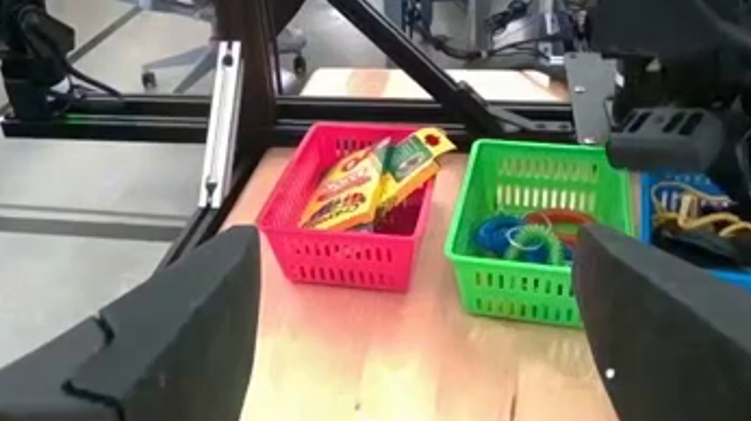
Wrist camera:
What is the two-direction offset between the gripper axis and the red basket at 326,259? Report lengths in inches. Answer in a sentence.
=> In the tool frame, pointing the fingers straight at the red basket at 326,259 calls for a shift of 1.3 in to the left and 7.6 in down.
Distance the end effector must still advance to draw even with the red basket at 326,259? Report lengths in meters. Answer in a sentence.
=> The approach depth from the fingertips to the red basket at 326,259 is about 0.329 m.
